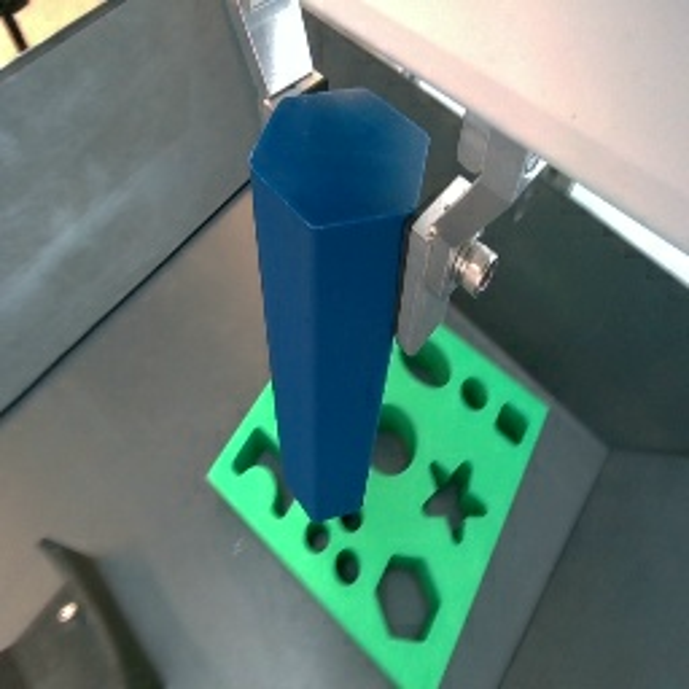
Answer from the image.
Please tell me the depth of the spot at (488,208) as seen from the camera.
Options: 49.2 centimeters | 4.7 centimeters | 10.3 centimeters | 22.5 centimeters
Answer: 10.3 centimeters
Quick one: depth of the spot at (563,658)?
Options: 60.1 centimeters | 33.7 centimeters
Answer: 33.7 centimeters
So how far away from us is the spot at (485,469) in this picture?
Options: 10.2 centimeters | 15.7 centimeters | 24.4 centimeters | 37.8 centimeters
Answer: 37.8 centimeters
Camera-to-spot at (187,111) range?
Options: 52.8 centimeters | 25.1 centimeters | 111.4 centimeters
Answer: 52.8 centimeters
